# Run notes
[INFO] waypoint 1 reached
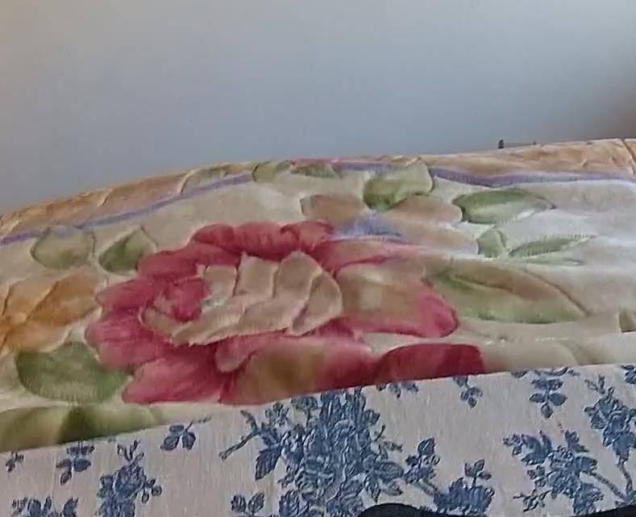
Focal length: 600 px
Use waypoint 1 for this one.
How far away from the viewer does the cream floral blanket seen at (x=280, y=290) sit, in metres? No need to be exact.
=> 0.44
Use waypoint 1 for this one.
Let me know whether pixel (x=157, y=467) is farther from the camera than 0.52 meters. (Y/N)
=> N
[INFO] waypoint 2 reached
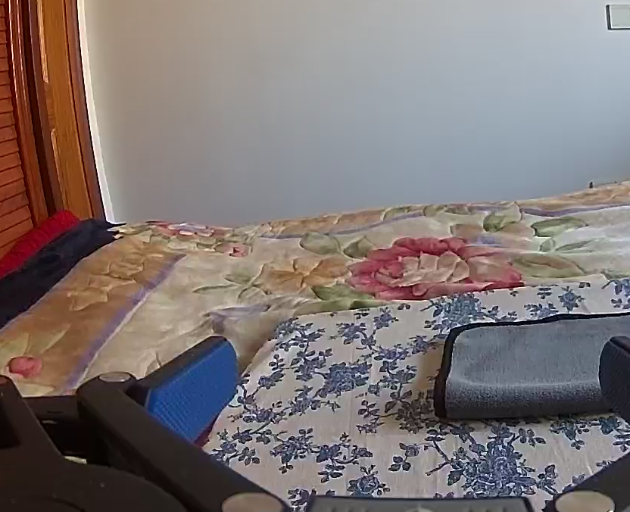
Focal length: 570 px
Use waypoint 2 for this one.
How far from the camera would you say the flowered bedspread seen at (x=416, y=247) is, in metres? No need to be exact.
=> 0.94
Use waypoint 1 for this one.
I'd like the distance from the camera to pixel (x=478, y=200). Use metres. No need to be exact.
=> 0.57
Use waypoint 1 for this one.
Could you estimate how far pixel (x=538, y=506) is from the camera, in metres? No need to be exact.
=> 0.21
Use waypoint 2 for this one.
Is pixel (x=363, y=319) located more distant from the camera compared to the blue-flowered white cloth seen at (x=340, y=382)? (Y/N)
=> Y
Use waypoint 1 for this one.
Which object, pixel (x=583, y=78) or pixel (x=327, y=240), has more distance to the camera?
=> pixel (x=583, y=78)
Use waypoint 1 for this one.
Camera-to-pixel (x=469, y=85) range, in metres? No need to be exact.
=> 1.36
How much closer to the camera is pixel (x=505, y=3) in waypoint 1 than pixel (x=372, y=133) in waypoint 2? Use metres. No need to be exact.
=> 0.51
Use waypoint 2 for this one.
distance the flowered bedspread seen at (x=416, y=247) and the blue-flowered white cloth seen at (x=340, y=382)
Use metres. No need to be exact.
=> 0.45
